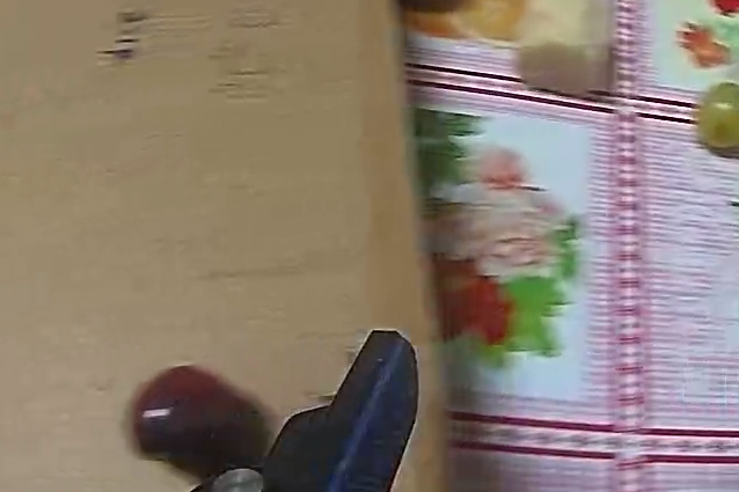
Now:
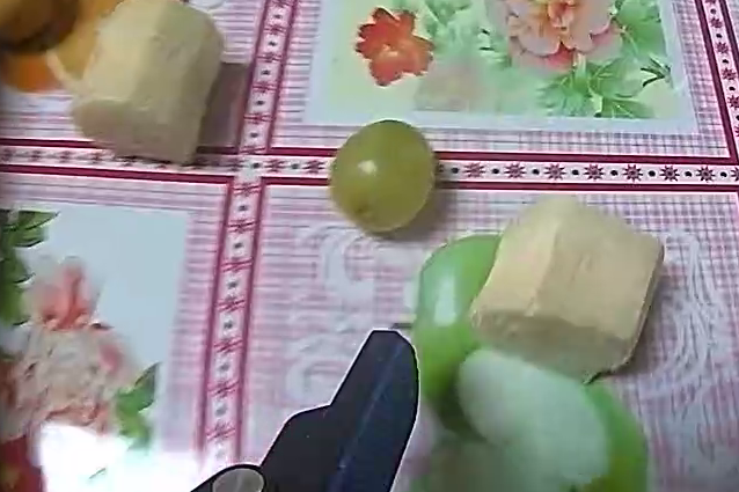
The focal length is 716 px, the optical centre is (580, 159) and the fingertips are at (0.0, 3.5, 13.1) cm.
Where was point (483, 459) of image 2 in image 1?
out of view
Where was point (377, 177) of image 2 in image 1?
[729, 115]
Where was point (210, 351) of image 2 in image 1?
[616, 208]
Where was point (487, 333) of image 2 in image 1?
out of view
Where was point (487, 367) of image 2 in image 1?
out of view
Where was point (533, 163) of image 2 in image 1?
out of view
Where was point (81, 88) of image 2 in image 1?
[498, 41]
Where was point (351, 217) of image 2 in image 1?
[705, 139]
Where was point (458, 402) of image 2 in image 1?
out of view
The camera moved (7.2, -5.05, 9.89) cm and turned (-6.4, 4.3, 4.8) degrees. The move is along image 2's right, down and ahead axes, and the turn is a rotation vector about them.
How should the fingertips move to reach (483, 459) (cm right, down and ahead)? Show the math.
In image 1: out of view, so can't triangulate
Depth ≈ 13.3 cm
Right of the camera ≈ -1.9 cm
Down from the camera ≈ 6.0 cm
Offset = (right, down, depth) - fingertips = (-1.9, 6.0, 13.3) - (0.0, 3.5, 13.1) = (-1.9, 2.5, 0.2) cm
Would the fingertips close on that exact spot? no
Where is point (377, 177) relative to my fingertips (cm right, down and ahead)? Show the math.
In image 1: (729, 115)
Lens distortion: small
Corrected for the turn = (729, 115) rotated by (6.4, -4.3, -4.8) degrees = (668, 25)
Disparity in x = 668 - 377 = 291 px
Pixels from centre = 668 - 580 = 88 px
Depth = (focal length · move right - pixels from centre · move ahead) / disparity = (716 · 7.2 - 88 · 9.89) / 291 = (5155.2 - 870.32) / 291 = 4284.88 / 291 = 14.7 cm
Right of the camera = (x - centre x) · depth / focal length = (377 - 580) · 14.7 / 716 = -4.2 cm
Down from the camera = (y - centre y) · depth / focal length = (177 - 159) · 14.7 / 716 = 0.4 cm
Offset = (right, down, depth) - fingertips = (-4.2, 0.4, 14.7) - (0.0, 3.5, 13.1) = (-4.2, -3.1, 1.6) cm
Would the fingertips close on that exact spot? no
